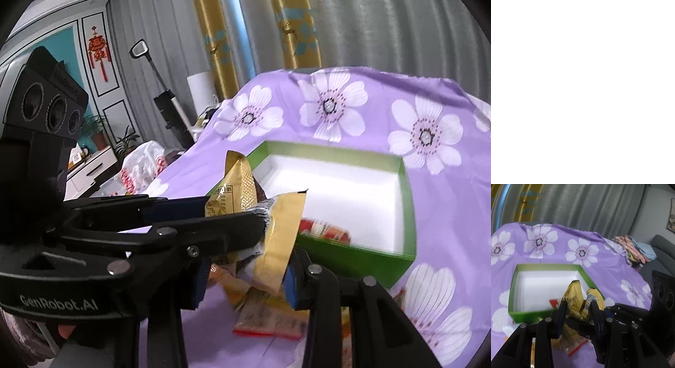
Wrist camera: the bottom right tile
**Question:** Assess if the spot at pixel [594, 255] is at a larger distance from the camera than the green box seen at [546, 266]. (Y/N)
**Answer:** Y

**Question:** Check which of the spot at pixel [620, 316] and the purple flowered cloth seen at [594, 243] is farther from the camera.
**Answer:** the purple flowered cloth seen at [594, 243]

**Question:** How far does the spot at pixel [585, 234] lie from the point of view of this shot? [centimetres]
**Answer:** 53.9 cm

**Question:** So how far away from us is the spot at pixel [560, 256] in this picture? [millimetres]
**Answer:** 542 mm

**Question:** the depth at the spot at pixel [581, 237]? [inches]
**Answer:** 22.0 in

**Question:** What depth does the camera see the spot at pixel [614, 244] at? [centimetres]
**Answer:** 65.1 cm

